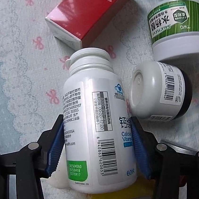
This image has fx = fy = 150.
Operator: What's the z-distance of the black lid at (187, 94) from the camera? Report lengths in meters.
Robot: 0.106 m
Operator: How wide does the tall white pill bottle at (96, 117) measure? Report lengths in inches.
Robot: 1.8 in
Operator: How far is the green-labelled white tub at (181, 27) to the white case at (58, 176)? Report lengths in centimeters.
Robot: 18.2 cm
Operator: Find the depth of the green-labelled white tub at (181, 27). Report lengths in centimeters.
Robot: 10.2 cm
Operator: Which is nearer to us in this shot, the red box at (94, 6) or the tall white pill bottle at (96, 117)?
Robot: The tall white pill bottle
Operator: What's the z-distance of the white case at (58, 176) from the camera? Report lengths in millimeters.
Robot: 122 mm
